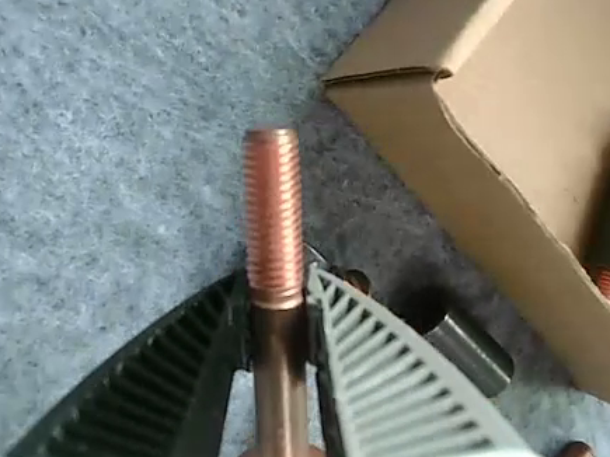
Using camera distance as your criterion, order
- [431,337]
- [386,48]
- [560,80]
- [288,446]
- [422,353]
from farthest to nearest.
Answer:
[560,80], [431,337], [386,48], [288,446], [422,353]

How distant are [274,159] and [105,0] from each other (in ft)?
0.226

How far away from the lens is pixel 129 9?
0.149 metres

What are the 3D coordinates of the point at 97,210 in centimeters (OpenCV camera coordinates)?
(-5.0, -0.4, 15.0)

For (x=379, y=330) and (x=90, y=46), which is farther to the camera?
(x=90, y=46)

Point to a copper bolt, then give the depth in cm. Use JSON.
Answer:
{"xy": [274, 198], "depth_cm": 11.2}

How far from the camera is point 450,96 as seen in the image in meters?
0.191

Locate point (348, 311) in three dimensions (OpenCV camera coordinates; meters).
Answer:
(0.008, 0.015, 0.115)

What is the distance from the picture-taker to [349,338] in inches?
4.24

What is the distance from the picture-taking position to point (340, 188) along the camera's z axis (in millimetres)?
180

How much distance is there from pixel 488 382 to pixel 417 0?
4.36 inches

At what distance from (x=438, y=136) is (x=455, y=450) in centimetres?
8.0

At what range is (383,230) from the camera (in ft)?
0.616

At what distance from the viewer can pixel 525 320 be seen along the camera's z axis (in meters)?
0.214

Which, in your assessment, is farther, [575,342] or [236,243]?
[575,342]

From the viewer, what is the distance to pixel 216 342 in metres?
0.110

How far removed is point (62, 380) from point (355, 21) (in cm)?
12.2

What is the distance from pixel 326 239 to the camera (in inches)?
7.07
